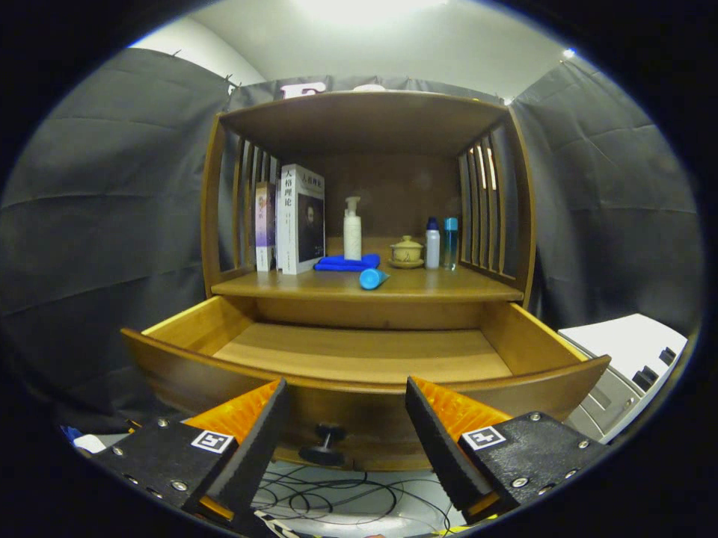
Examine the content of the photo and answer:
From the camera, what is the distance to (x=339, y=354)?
0.378 m

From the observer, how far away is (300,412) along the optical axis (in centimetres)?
16.3

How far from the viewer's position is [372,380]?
11.99 inches

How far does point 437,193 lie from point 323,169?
340mm

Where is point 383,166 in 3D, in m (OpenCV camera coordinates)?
(0.074, -0.342, 0.651)

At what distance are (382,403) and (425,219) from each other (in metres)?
0.605

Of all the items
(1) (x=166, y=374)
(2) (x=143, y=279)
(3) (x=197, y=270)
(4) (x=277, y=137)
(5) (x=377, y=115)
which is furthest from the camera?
(3) (x=197, y=270)

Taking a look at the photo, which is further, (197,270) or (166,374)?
(197,270)

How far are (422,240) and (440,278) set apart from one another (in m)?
0.235

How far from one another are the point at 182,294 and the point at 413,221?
904mm

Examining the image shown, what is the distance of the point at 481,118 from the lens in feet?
1.154

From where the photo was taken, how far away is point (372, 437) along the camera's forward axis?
0.161 meters

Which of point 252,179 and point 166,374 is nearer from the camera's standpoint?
point 166,374

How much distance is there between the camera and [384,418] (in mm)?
156

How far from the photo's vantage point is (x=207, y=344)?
32.6cm

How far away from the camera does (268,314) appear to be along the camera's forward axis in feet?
1.640

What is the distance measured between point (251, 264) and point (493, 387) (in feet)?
1.711

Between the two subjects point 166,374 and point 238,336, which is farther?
point 238,336

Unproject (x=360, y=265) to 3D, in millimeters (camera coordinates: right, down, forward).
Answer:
(3, -9, 538)

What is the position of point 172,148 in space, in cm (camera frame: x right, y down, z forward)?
(-77.8, -61.2, 68.5)

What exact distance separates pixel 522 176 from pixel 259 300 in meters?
0.579

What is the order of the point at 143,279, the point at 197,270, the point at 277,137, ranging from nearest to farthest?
the point at 277,137, the point at 143,279, the point at 197,270

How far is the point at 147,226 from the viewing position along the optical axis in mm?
644
